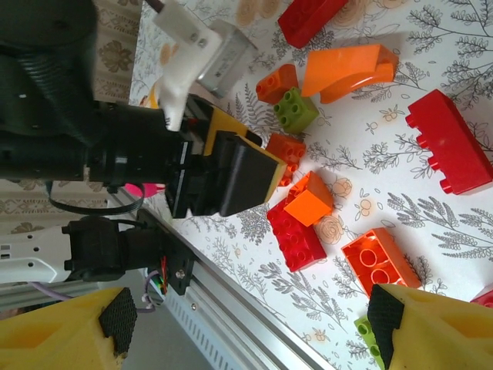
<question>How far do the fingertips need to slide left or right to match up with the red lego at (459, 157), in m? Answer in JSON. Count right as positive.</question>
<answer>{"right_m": 0.121}</answer>
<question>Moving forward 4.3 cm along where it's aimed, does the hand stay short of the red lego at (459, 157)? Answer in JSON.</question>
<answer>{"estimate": true}</answer>
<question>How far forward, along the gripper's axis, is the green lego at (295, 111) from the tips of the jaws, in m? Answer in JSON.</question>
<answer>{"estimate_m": 0.210}</answer>
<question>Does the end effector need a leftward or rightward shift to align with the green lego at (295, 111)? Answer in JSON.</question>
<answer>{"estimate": "right"}</answer>
